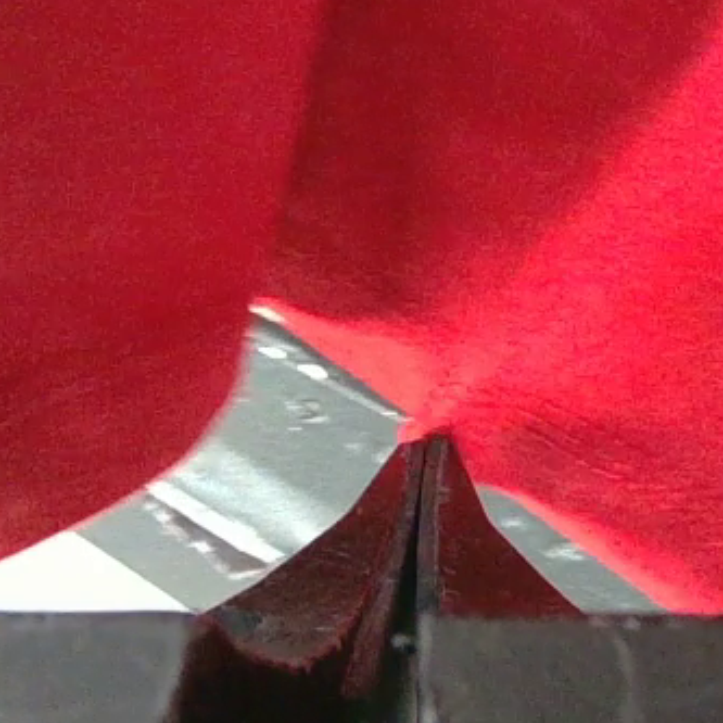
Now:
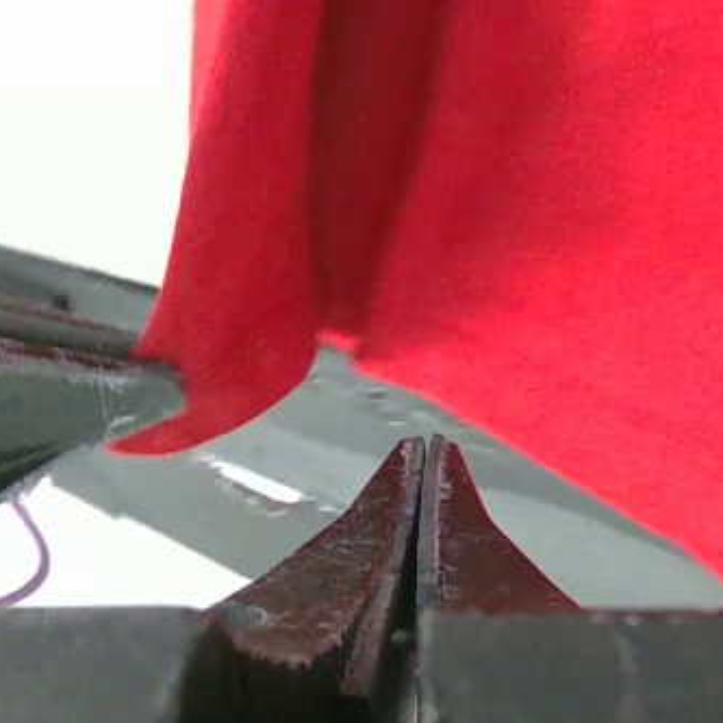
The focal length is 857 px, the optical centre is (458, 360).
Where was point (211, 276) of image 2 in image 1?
moved
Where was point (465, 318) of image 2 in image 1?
[646, 442]
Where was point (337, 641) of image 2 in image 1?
on the gripper
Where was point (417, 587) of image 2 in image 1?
on the gripper
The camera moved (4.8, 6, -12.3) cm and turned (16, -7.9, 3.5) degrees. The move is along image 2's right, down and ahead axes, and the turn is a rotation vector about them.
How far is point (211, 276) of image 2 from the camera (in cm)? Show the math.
Same point in image 1: it moved, so can't triangulate
Estimated depth ≈ 19.8 cm
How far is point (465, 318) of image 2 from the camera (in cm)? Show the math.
Same point in image 1: (646, 442)
Lens distortion: small
With the camera's turn undone = (646, 442) rotated by (-16, 7.9, -3.5) degrees = (806, 689)
Shift in y = 689 - 318 = 371 px
Pixels from centre = 689 - 360 = 329 px
Depth = (focal length * move down - pixels from centre * move ahead) / shift = (857 * 6 - 329 * (-12.3)) / 371 = (5142 - (-4046.7)) / 371 = 9188.7 / 371 = 24.8 cm
